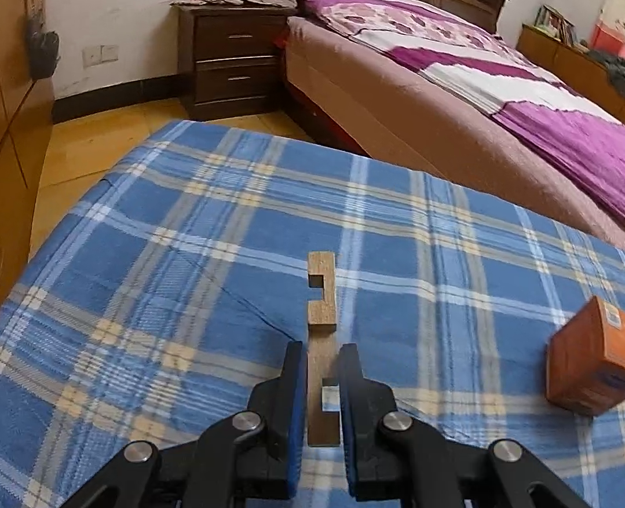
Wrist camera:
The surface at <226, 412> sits 13.1 cm from the camera.
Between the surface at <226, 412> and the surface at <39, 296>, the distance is 11.3 cm.
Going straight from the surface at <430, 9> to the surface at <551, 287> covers 206.9 cm.
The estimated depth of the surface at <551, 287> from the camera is 21.6 cm.
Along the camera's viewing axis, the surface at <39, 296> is 14.1 cm out.
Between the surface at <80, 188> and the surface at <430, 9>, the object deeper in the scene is the surface at <430, 9>.
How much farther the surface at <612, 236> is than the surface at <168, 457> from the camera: 45.9 cm.
